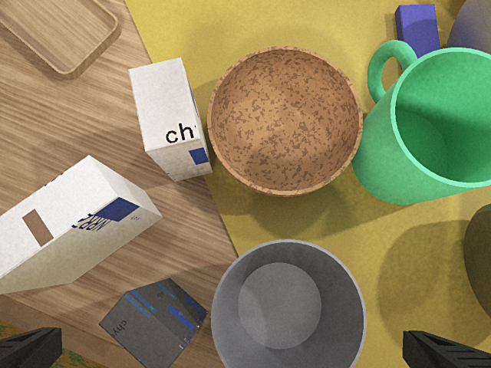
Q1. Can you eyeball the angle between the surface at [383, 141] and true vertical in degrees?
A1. 0

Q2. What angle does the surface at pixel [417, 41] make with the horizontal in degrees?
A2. 0

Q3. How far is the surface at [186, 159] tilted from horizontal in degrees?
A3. 90

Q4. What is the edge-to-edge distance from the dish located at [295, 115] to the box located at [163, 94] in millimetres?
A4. 4

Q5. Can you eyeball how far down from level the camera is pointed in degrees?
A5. 80

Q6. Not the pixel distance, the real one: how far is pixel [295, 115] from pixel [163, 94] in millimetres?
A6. 125

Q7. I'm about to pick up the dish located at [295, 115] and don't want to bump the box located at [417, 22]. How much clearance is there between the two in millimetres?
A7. 60

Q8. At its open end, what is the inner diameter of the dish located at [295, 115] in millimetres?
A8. 102

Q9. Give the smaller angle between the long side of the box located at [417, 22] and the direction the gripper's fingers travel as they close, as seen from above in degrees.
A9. 87

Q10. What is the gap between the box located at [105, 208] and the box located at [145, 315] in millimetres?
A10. 40

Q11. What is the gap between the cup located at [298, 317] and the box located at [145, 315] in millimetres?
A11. 7

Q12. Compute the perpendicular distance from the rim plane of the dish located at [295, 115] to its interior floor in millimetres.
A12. 36

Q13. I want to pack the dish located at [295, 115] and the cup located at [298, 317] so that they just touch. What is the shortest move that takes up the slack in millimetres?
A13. 33

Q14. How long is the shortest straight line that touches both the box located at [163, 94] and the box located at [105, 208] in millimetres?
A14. 22

